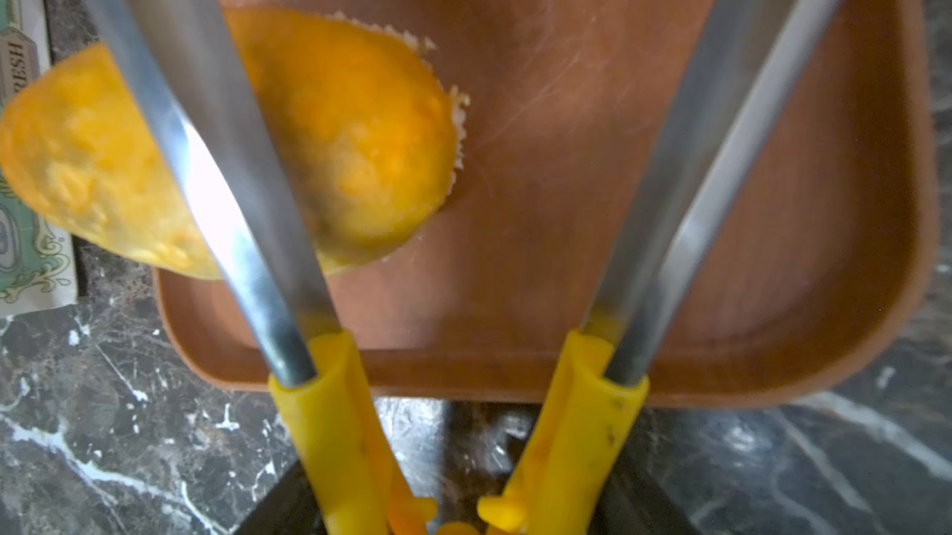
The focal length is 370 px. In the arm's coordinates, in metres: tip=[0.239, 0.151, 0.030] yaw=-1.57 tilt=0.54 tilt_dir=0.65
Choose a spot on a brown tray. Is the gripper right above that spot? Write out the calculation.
Brown tray: pixel (564, 42)
Going straight down, the gripper lands at: (488, 407)
Offset right in the image ≈ 0.022 m
Offset up in the image ≈ 0.099 m
Image right, in the arm's axes = (cos(yaw), sin(yaw)) = (cos(-1.57), sin(-1.57)) = (0.001, -1.000)
Image up, in the arm's axes = (-sin(yaw), cos(yaw)) = (1.000, 0.001)
Move = offset right · image right + offset up · image up = 0.022 · (0.001, -1.000) + 0.099 · (1.000, 0.001) = (0.099, -0.022) m
New position = tip + move = (0.239, 0.151) + (0.099, -0.022) = (0.338, 0.129) m
Distance to move = √(0.099² + (-0.022)²) = 0.101 m
Lined up (within 0.02 m)? 0.101 ≥ 0.02, so no
